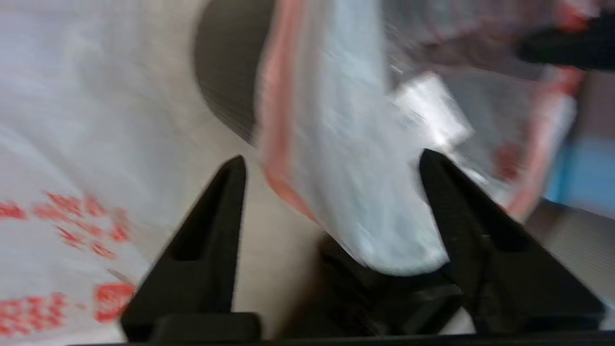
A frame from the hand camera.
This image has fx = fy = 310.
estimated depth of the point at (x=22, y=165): 25 cm
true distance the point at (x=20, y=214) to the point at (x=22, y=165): 4 cm
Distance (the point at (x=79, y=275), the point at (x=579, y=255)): 118 cm
